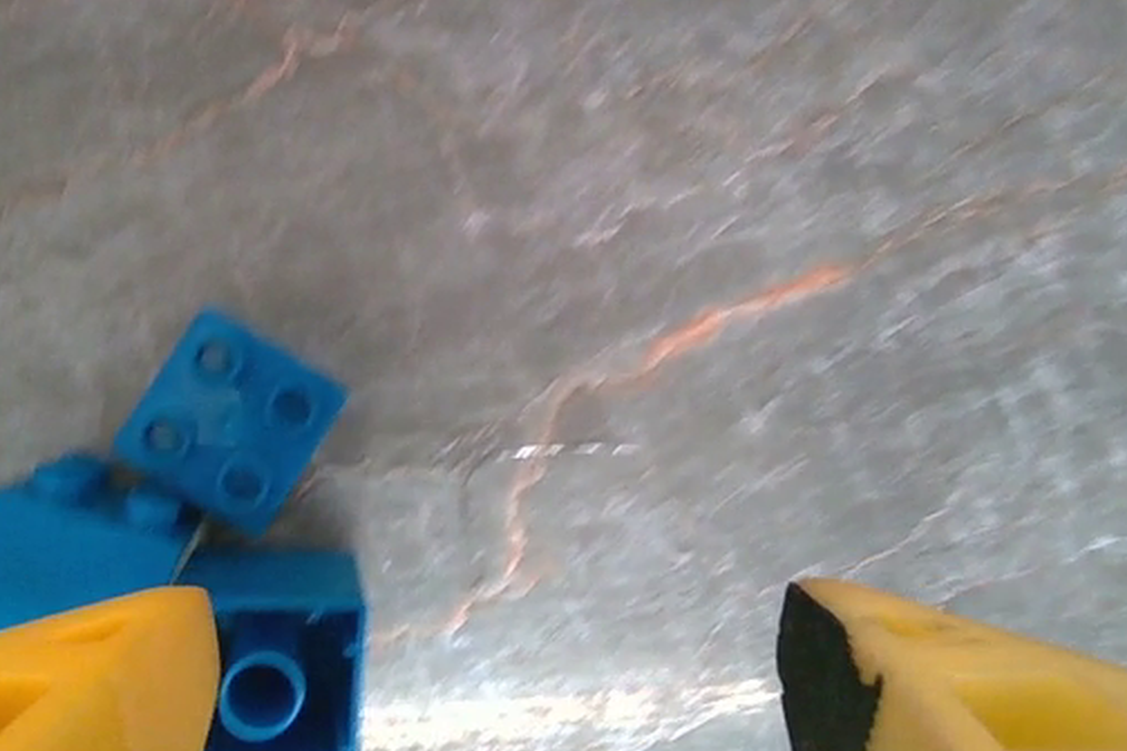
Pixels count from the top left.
Q: The small chunky blue plastic brick at 229,425 — how wide is it in reality?
A: Around 3.2cm.
Q: depth from camera for the small chunky blue plastic brick at 229,425
A: Around 15.9cm.
